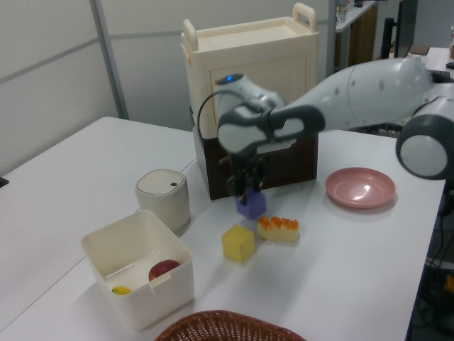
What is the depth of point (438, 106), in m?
0.663
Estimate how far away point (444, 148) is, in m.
0.618
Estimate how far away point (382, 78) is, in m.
0.698
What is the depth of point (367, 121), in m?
0.752
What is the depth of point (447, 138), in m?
0.617
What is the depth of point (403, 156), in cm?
66.2
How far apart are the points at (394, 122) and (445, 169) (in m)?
0.141
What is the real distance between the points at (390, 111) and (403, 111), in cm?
2.0
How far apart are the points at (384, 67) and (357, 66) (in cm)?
6.1
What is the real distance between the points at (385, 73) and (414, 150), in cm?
14.1
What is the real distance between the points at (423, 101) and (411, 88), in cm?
3.2
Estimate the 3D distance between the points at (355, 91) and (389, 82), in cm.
6.0
